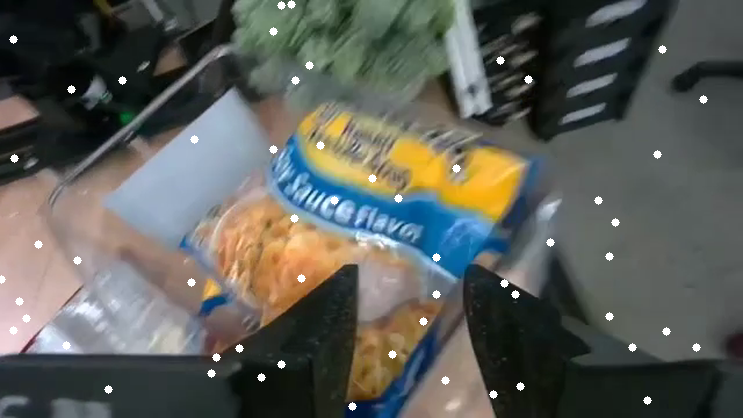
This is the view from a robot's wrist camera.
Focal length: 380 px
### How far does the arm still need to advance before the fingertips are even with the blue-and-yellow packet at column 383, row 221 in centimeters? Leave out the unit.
3.0

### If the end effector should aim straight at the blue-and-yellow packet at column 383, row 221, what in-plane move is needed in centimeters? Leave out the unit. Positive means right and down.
(-0.7, -0.6)

